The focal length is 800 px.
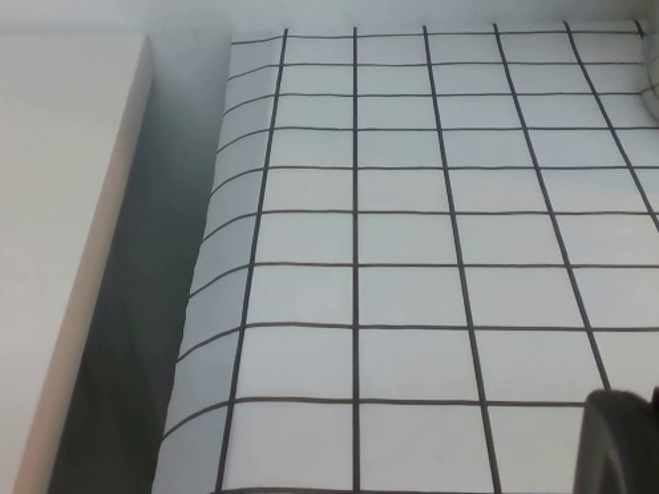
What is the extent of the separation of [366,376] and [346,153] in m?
0.168

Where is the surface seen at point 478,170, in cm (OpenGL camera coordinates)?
(8.2, 4.2, -43.9)

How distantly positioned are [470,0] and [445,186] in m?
0.209

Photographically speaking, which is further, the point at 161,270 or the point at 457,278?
the point at 161,270

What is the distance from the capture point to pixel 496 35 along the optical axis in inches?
22.43

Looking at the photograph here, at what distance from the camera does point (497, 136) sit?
0.467 meters

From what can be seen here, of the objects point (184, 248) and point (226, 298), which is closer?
point (226, 298)

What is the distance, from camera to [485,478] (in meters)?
0.288

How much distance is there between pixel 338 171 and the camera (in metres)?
0.442

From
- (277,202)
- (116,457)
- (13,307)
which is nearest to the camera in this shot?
(13,307)

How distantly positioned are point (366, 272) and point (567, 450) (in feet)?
0.405

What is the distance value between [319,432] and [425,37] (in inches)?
13.76

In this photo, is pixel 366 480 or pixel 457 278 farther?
pixel 457 278

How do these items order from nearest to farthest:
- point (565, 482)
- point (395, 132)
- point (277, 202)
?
point (565, 482)
point (277, 202)
point (395, 132)

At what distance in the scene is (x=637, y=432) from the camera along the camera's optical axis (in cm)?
9.6

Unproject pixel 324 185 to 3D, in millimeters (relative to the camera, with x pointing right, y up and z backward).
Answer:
(-3, 33, -433)

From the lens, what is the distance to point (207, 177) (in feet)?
2.181

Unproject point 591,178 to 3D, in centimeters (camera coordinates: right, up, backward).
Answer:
(14.0, 3.7, -43.1)

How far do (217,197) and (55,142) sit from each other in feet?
0.371

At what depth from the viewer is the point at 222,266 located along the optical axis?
39.2 cm

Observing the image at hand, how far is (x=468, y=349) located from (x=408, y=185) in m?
0.123

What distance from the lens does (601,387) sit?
1.047ft

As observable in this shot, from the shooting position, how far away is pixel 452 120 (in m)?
0.483
